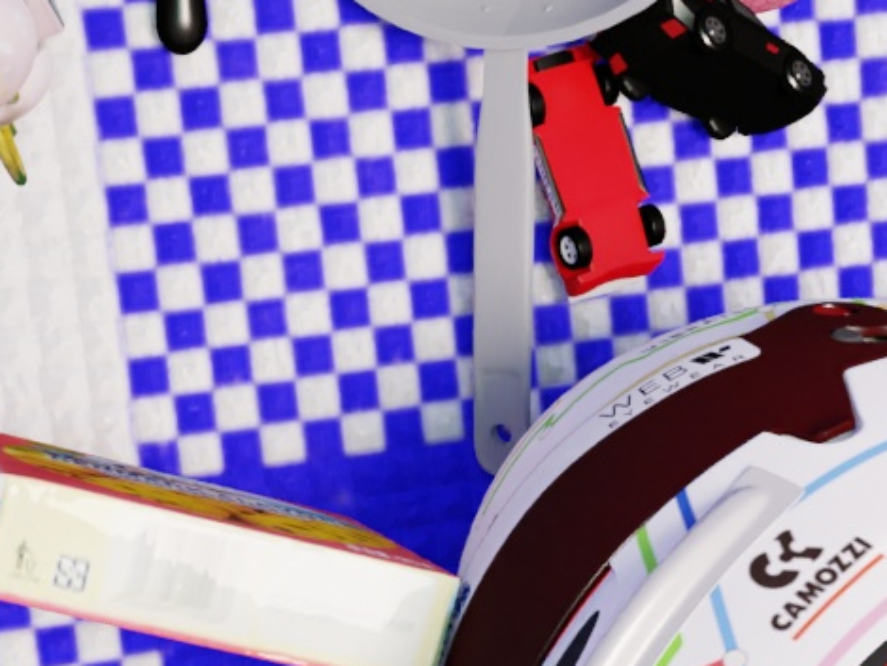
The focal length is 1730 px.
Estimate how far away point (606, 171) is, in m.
0.627
